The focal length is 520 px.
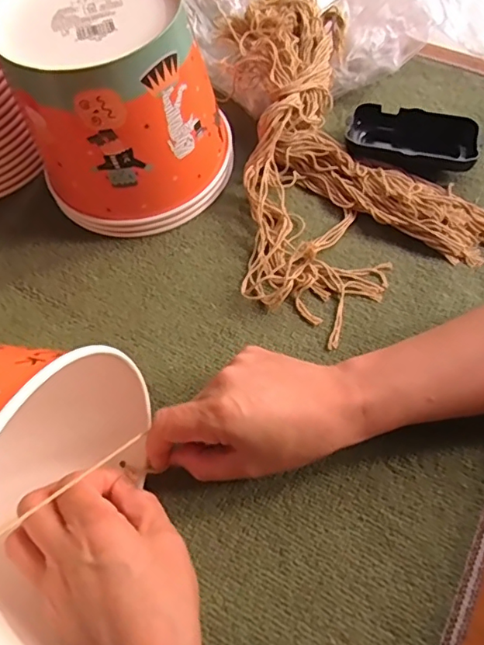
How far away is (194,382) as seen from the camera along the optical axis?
1.240 feet

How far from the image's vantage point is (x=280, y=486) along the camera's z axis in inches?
13.48

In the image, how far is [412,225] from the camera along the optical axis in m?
0.401

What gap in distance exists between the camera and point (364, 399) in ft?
1.032

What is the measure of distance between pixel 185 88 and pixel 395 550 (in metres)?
0.333

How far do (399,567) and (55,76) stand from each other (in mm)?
366

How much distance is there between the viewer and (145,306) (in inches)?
16.07

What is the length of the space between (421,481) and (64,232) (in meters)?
0.338

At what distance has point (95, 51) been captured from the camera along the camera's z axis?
328 mm

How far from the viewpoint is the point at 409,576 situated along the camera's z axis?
0.314 metres

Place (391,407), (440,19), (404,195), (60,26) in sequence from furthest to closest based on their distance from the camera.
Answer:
(440,19) > (404,195) > (60,26) > (391,407)

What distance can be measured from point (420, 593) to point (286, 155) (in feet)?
1.088

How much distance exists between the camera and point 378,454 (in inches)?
13.55

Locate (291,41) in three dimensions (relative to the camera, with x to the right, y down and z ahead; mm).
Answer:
(45, -255, 451)

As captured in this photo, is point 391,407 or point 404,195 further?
point 404,195

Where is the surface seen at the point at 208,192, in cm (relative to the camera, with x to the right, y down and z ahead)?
(-2.8, -11.2, 43.4)

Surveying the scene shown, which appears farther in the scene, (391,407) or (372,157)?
(372,157)

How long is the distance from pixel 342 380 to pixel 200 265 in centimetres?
15.9

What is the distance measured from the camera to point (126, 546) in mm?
278

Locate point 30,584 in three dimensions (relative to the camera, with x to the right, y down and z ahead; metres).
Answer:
(-0.112, 0.138, 0.293)

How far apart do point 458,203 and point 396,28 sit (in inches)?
7.42

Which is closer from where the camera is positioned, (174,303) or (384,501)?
(384,501)

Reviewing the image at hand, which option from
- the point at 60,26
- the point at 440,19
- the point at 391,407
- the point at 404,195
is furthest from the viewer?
the point at 440,19
